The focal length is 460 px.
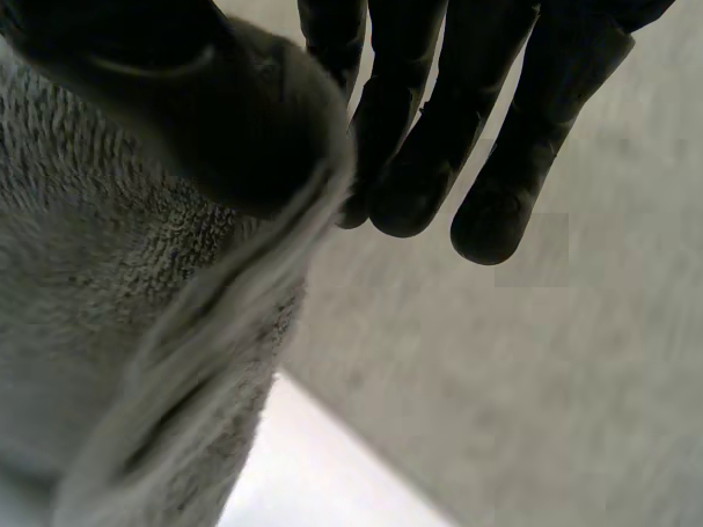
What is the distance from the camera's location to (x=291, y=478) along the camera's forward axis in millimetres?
525

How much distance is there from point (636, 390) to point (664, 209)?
23.7cm

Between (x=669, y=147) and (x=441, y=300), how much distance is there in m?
0.352

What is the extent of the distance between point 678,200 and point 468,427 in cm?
40.8

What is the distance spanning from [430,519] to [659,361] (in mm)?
368

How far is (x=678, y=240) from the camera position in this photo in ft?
1.908

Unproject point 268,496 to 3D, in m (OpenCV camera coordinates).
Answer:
(-0.088, 0.246, 0.477)

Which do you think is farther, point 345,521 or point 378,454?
point 378,454

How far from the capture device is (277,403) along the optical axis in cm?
65.7

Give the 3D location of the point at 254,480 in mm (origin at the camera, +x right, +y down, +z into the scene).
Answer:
(-105, 234, 487)

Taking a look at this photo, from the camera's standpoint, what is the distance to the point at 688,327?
22.68 inches

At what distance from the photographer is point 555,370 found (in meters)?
0.623

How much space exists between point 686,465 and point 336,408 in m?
0.468

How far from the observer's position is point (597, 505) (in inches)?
23.74

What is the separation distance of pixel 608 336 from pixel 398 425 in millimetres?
318

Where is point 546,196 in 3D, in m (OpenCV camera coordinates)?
(0.268, -0.093, 0.632)

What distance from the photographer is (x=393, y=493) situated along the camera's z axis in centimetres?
63.1

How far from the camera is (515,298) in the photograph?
25.27 inches

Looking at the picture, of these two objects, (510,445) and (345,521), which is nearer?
(345,521)

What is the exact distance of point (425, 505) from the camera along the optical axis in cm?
66.0
